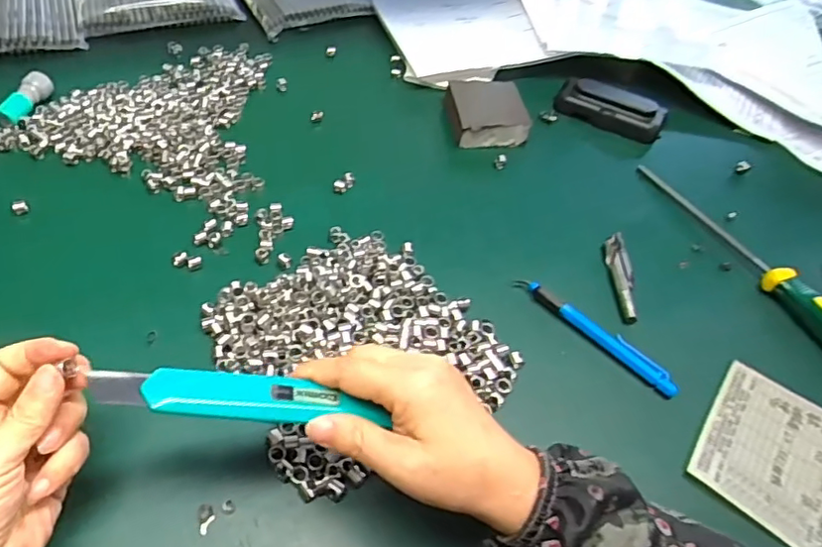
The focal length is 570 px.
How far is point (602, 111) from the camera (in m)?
0.57
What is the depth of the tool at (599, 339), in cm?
41.1
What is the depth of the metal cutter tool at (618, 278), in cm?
45.0
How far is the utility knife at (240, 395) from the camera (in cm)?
28.6
